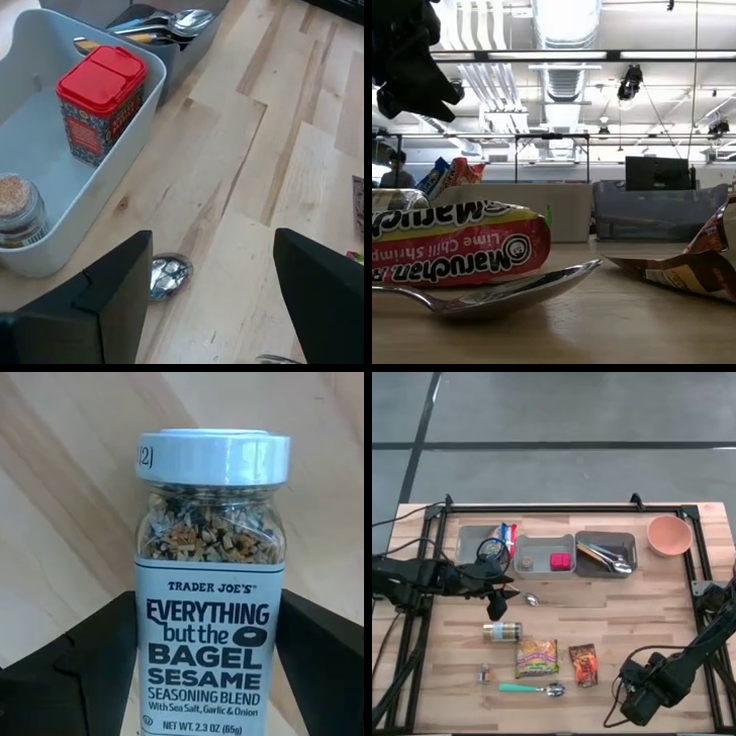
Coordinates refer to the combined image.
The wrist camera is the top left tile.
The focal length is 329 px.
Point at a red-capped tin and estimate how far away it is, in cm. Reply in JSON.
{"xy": [99, 101], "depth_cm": 23.1}
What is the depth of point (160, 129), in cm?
33.8
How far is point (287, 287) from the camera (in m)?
0.095
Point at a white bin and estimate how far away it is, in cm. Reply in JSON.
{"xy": [10, 120], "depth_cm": 30.6}
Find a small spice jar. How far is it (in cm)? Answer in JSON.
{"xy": [10, 206], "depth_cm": 20.1}
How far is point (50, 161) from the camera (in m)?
0.293
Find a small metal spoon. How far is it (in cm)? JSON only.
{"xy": [166, 275], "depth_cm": 25.5}
